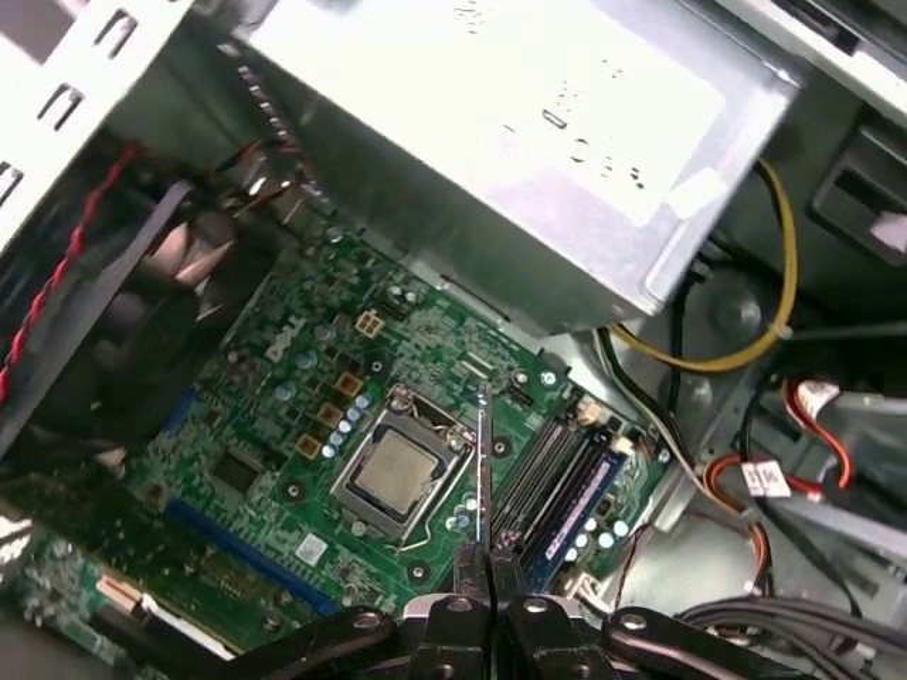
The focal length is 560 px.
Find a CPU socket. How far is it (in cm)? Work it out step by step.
Position in the image: (411, 452)
Opposite edges: (367, 523), (439, 409)
Span in the image = √((439 − 367)² + (523 − 409)²) = 135 px
Physical span ≈ 6.7 cm
Depth = focal length × physical span ÷ span in the image = 560 × 6.7 ÷ 135 = 27.8 cm
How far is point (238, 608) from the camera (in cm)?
23.1
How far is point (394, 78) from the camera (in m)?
0.15
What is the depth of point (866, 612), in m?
0.25
